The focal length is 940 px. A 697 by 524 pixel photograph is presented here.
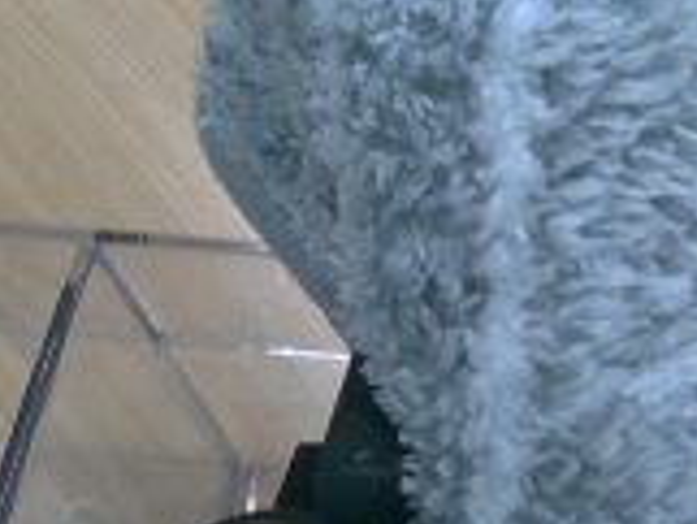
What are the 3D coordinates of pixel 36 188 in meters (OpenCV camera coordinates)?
(-0.098, -0.023, 0.322)

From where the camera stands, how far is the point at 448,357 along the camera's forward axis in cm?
7.3

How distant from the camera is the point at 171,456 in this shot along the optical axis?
273 mm

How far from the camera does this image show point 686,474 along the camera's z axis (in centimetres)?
6.6

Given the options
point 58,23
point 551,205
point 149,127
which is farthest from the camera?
point 58,23

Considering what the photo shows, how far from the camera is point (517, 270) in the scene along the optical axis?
71 millimetres

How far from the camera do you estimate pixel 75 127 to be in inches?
13.07

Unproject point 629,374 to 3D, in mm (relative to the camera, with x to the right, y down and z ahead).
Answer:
(21, 8, 68)

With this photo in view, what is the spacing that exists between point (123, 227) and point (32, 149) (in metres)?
0.045

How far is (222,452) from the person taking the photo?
272 millimetres

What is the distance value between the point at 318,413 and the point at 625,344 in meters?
0.211

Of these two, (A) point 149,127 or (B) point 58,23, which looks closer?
(A) point 149,127

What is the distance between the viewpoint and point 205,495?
26.6 centimetres

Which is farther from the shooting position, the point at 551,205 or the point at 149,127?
the point at 149,127

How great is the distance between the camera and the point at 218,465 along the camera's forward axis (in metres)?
0.270

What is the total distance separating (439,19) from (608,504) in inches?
1.53

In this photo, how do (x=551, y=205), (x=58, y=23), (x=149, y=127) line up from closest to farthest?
(x=551, y=205), (x=149, y=127), (x=58, y=23)

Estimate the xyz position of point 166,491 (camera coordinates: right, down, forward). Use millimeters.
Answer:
(-50, 64, 268)

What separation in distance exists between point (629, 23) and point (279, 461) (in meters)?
0.216

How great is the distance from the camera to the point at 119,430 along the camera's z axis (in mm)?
279

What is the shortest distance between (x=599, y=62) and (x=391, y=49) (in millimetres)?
16

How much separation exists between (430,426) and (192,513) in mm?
205
